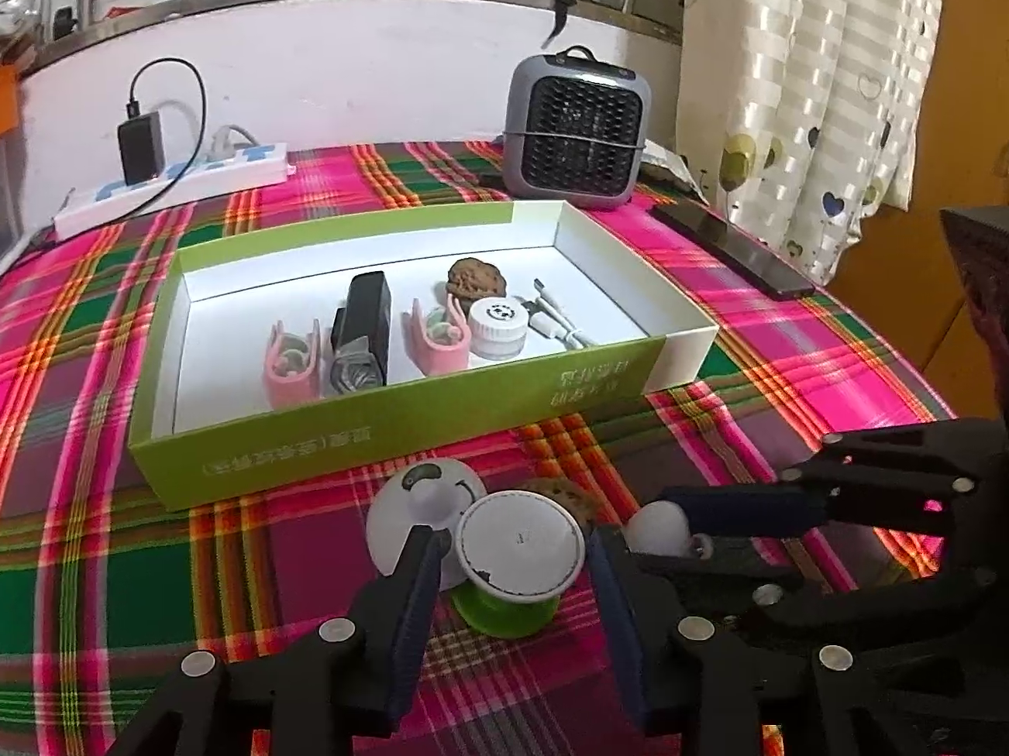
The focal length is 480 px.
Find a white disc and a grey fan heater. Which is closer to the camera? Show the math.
White disc: at (433, 493), depth ≈ 14.0 cm
Grey fan heater: at (575, 125), depth ≈ 33.5 cm
Comparison: 14.0 < 33.5
Closer to the camera: white disc
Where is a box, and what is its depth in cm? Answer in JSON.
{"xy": [204, 433], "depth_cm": 12.2}
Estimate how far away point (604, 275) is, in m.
0.274
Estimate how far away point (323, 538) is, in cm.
14.5
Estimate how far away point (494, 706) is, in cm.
11.6
